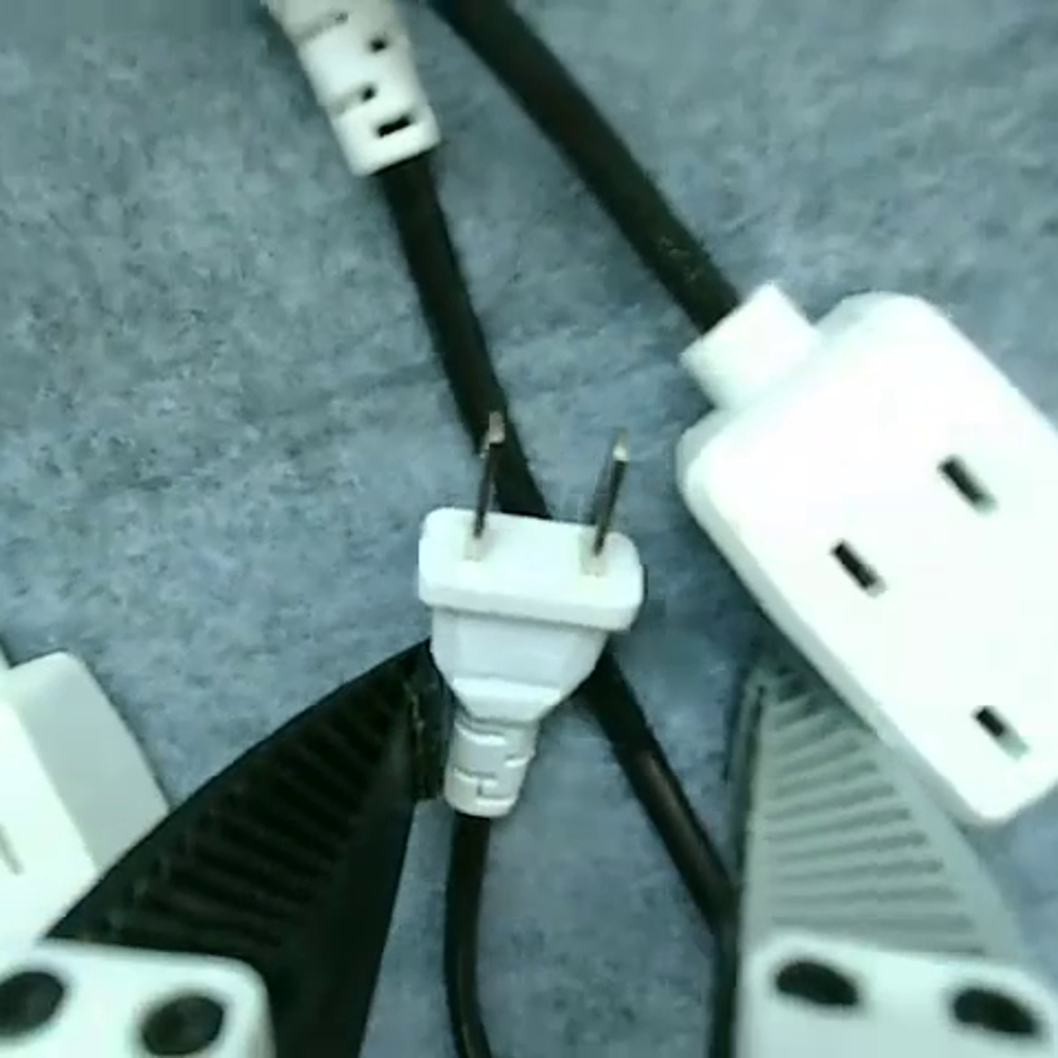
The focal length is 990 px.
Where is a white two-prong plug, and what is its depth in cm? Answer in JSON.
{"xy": [525, 596], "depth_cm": 10.8}
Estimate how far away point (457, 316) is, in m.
0.11
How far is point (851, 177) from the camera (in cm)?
10.4
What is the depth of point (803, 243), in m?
0.11
